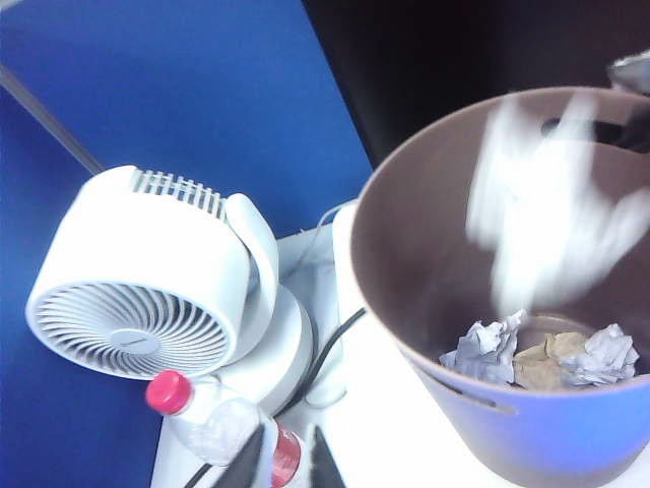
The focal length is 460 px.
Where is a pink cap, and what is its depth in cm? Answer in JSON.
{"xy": [169, 392], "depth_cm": 36.9}
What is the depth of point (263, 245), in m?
0.508
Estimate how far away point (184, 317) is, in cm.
44.4
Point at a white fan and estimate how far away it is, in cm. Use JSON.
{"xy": [153, 286], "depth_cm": 40.5}
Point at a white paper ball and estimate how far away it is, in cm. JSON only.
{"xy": [486, 351], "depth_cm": 40.1}
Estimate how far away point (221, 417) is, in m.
0.401
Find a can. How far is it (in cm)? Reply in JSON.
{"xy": [406, 255], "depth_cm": 35.3}
